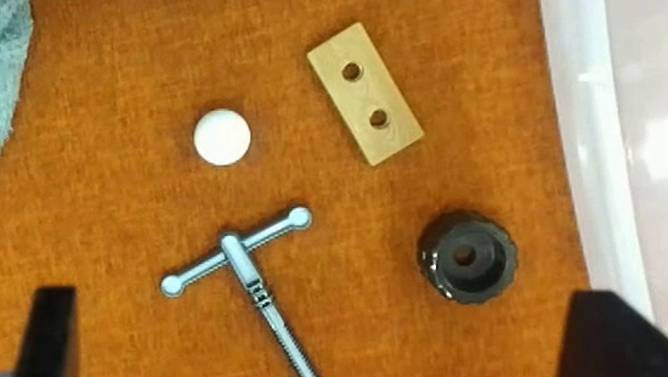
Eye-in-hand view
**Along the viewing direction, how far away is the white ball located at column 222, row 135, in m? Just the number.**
0.560

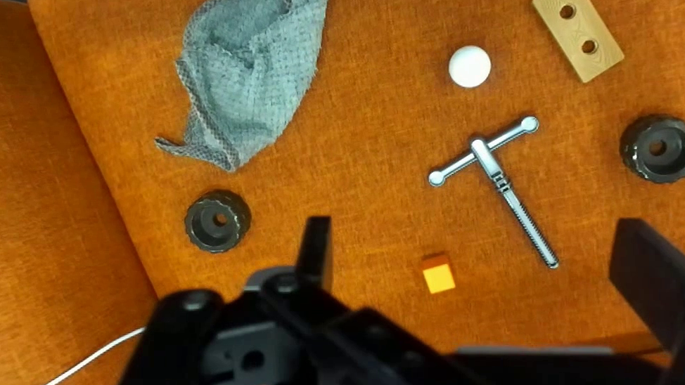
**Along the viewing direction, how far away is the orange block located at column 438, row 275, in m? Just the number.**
0.494

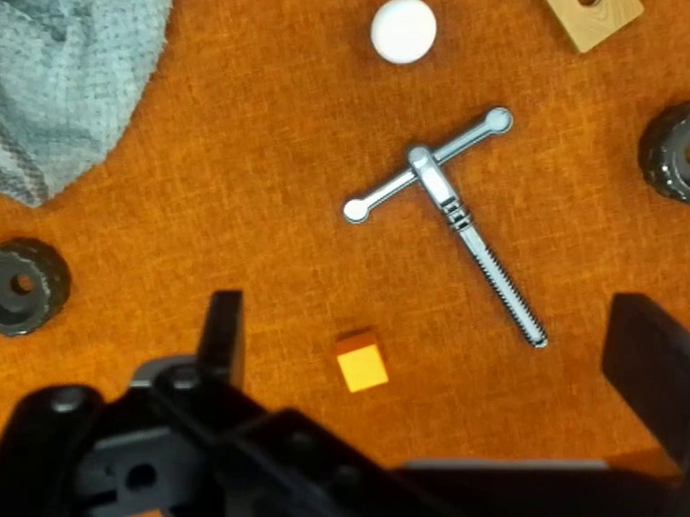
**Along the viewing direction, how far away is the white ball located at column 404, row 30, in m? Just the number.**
0.354

